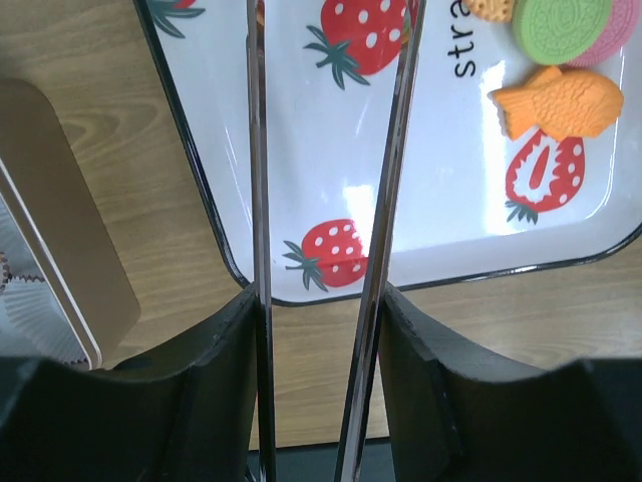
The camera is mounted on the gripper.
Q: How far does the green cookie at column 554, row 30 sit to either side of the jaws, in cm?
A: 11.3 cm right.
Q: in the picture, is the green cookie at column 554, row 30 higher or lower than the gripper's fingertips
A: Higher.
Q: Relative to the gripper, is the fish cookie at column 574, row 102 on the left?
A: No.
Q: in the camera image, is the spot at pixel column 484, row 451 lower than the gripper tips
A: Yes.
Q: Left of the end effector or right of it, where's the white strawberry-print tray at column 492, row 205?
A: Right.
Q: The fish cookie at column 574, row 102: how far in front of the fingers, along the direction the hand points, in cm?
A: 10.3 cm.
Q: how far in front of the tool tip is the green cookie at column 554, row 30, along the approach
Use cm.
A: 11.6 cm.
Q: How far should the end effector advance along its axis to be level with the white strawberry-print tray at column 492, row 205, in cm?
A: 9.2 cm.
